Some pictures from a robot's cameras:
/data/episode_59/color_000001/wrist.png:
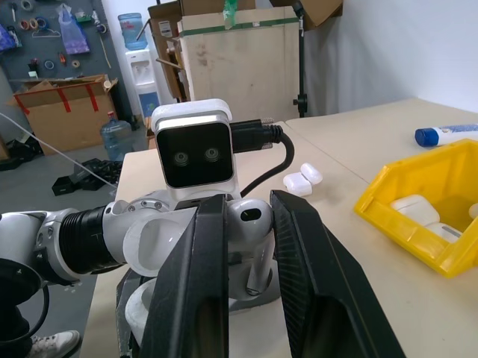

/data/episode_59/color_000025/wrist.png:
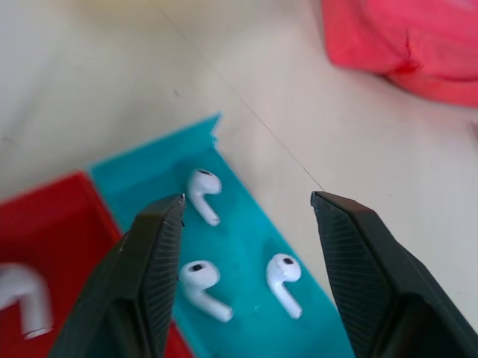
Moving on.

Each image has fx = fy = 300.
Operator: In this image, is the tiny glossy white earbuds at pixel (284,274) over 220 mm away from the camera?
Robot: No.
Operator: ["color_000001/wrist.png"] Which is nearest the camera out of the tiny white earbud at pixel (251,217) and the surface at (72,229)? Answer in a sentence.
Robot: The tiny white earbud at pixel (251,217) sits closer.
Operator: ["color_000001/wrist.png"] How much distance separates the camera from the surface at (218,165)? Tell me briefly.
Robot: Roughly 176 mm.
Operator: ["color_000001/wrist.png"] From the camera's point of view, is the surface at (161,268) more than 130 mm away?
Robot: No.
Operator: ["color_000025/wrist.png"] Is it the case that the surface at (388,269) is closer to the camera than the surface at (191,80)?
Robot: Yes.
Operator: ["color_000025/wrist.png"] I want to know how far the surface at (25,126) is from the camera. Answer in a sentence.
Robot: The camera is 194 mm from the surface at (25,126).
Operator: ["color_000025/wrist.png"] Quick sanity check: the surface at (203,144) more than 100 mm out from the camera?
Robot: Yes.
